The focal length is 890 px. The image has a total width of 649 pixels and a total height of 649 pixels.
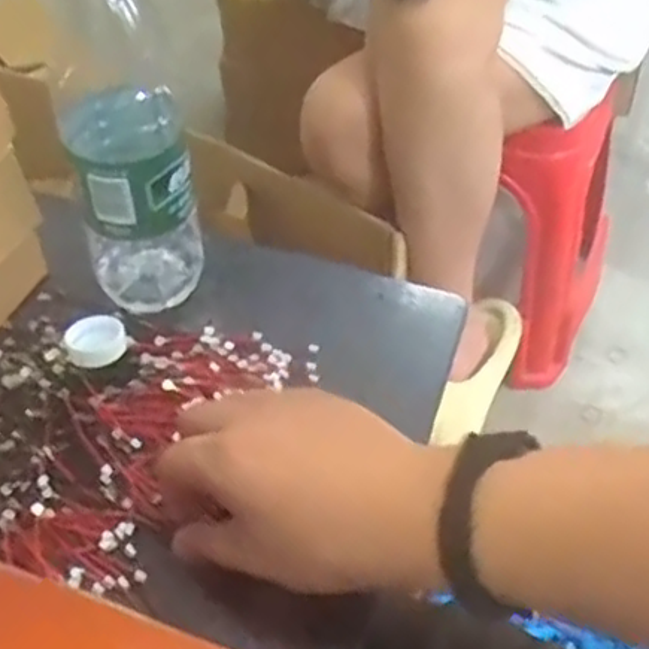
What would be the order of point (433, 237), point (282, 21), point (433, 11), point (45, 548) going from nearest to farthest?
point (45, 548) < point (433, 11) < point (433, 237) < point (282, 21)

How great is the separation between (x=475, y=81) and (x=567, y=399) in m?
0.604

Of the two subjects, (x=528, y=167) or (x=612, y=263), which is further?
(x=612, y=263)

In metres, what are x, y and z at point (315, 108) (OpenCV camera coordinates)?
(-0.009, -0.222, 0.903)

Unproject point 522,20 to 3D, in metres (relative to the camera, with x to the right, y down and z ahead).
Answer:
(0.218, -0.334, 0.966)

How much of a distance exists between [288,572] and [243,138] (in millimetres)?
1186

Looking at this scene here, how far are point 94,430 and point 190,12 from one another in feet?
4.821

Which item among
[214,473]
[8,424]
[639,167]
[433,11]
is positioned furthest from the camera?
[639,167]

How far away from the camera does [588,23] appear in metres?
0.963

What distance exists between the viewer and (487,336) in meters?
1.085

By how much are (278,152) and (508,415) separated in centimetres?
57.9

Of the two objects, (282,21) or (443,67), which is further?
(282,21)

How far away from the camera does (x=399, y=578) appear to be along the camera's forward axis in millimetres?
348

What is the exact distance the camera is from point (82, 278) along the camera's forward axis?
51.9 cm

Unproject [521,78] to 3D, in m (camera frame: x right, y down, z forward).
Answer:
(0.213, -0.266, 0.953)

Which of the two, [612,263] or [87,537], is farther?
[612,263]

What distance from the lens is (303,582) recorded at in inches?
14.51

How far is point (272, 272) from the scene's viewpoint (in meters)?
1.066

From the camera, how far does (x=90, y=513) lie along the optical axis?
43.6 centimetres

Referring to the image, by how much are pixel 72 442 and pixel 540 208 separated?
798 millimetres

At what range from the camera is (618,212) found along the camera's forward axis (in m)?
1.438

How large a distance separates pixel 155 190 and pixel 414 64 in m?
0.436

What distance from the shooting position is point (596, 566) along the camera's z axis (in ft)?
1.071
